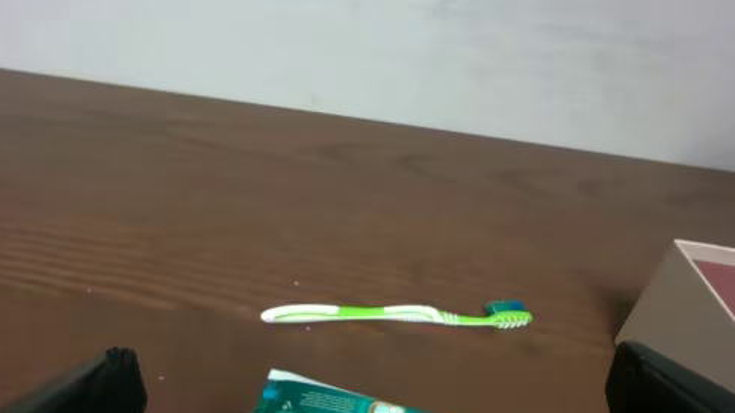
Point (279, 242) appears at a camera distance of 15.3 in.
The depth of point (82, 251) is 13.7 in.
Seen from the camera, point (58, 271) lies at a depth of 13.0 in.
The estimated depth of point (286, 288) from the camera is 13.7 in.
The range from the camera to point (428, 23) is 21.4 in.
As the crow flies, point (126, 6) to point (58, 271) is 13.8 in.
